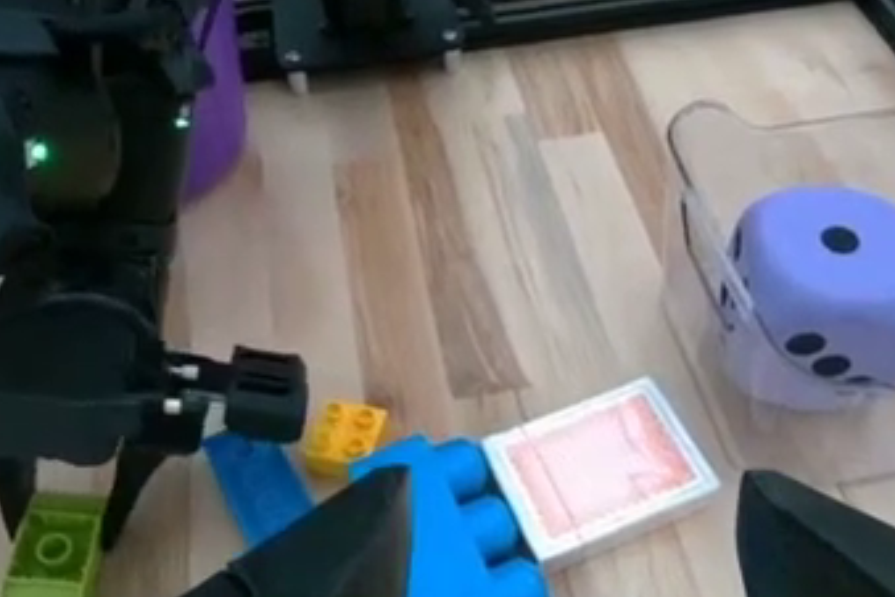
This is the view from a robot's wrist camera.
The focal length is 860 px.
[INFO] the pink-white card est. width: 88mm
